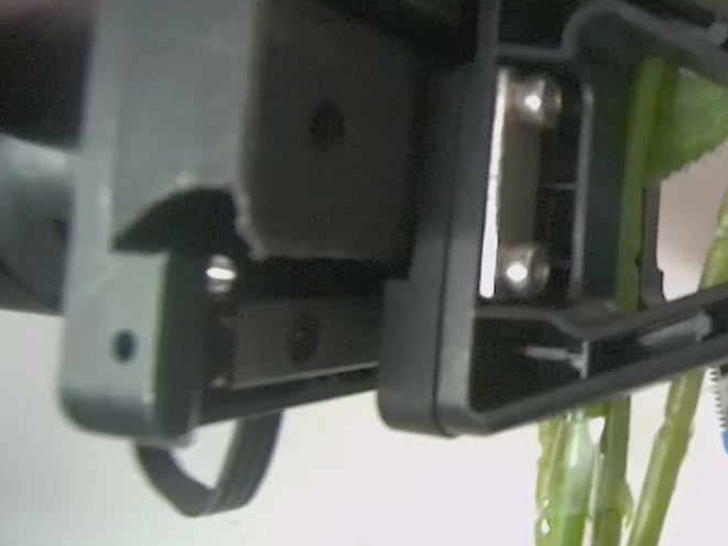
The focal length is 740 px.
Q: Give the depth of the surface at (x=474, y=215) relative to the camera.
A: About 9.8 centimeters.
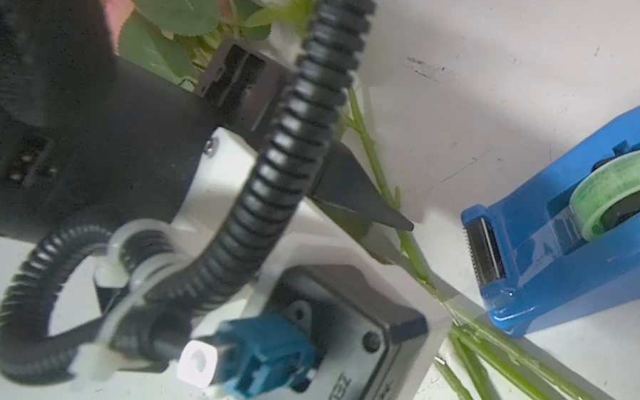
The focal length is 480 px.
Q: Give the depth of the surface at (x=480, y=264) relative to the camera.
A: About 19.2 centimeters.
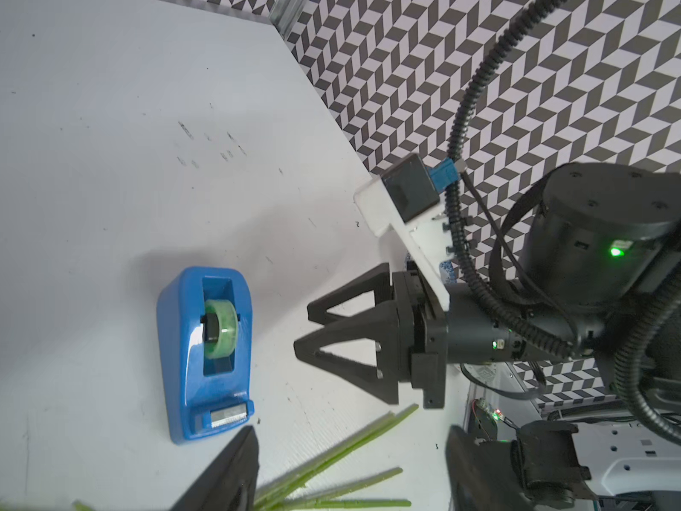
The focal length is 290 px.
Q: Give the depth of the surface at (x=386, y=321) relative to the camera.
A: About 18.8 centimeters.
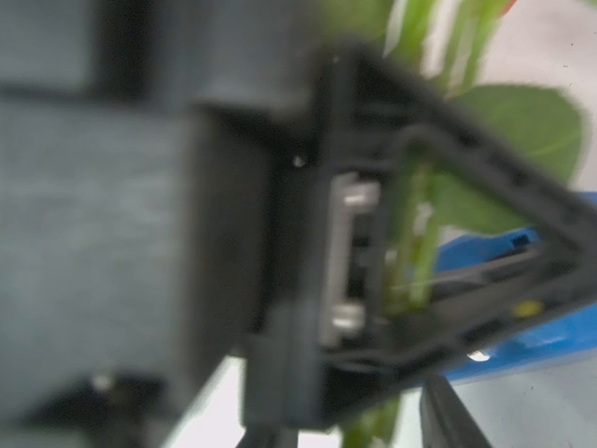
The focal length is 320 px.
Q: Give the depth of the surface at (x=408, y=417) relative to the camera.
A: About 15.1 centimeters.
